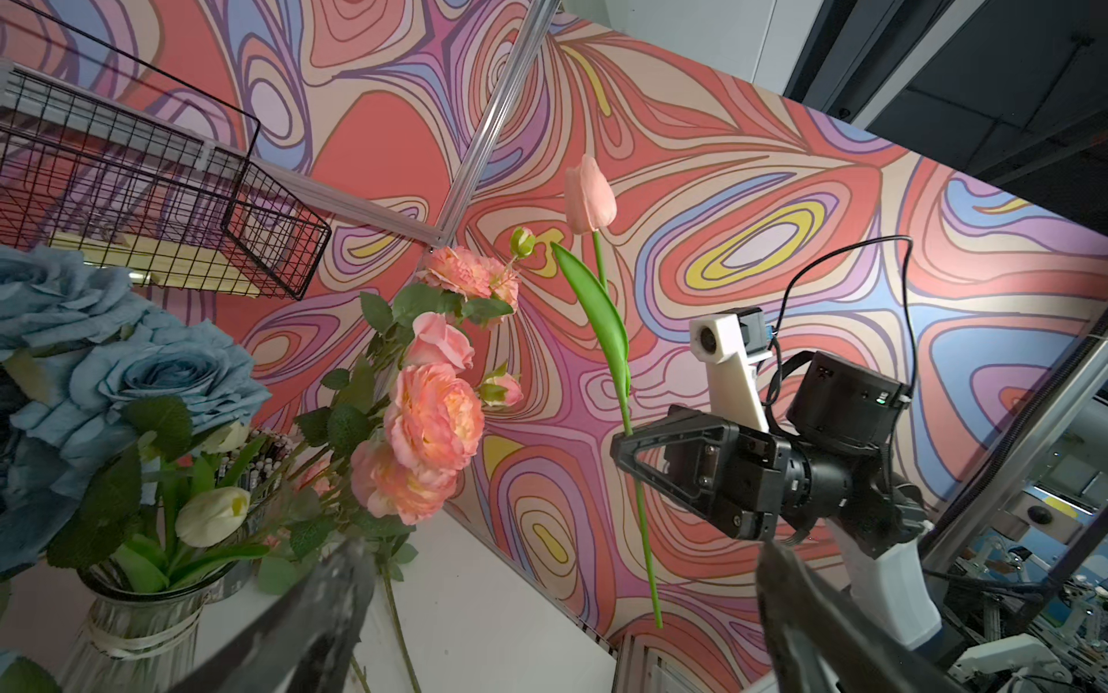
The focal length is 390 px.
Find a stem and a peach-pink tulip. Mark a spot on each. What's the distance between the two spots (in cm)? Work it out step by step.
Stem: at (410, 658), depth ≈ 52.4 cm
Peach-pink tulip: at (590, 198), depth ≈ 25.0 cm
Gap in the image plane ≈ 53.5 cm
Depth gap = 52.4 - 25.0 = 27.4 cm
Total distance = sqrt(gap in the image plane^2 + depth gap^2) = sqrt(53.5^2 + 27.4^2) = 60.1 cm
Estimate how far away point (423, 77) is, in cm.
64.6
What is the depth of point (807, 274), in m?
0.648
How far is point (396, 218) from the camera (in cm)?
69.6
